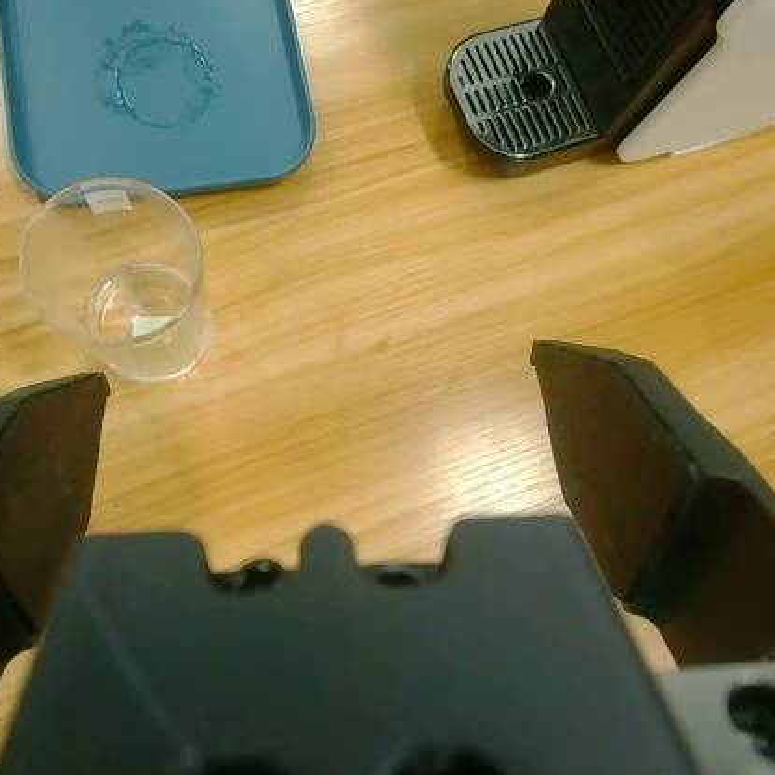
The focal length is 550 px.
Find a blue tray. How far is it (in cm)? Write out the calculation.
Location: (153, 64)
Endpoints: (2, 64), (301, 60)
Span in the image = √((301 − 2)² + (64 − 60)²) = 299 px
Real span ≈ 17.2 cm
Depth = focal length × real span / span in the image = 550 × 17.2 / 299 = 31.6 cm
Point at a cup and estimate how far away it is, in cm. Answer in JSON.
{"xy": [110, 253], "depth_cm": 30.7}
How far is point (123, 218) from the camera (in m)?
0.262
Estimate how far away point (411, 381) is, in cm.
31.2
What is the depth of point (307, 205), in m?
0.324
